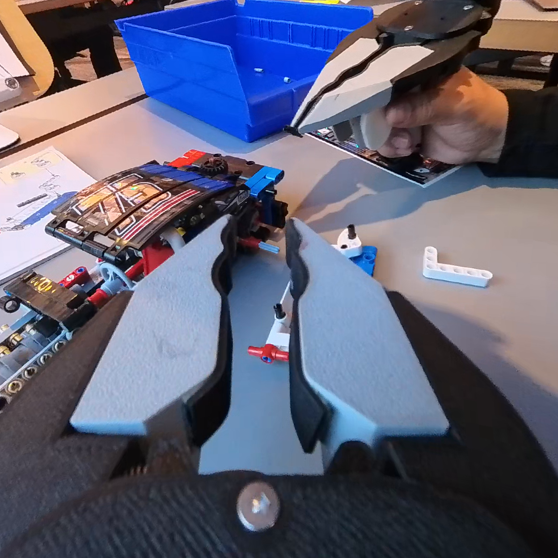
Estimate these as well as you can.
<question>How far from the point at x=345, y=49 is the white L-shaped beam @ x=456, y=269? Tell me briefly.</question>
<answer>Straight line: 0.179 m.</answer>
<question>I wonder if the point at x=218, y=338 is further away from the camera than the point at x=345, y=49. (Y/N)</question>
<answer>N</answer>
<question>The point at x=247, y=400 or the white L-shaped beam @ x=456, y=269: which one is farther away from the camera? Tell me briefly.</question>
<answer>It's the white L-shaped beam @ x=456, y=269.</answer>
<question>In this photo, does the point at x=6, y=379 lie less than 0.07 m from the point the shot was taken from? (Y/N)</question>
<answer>N</answer>
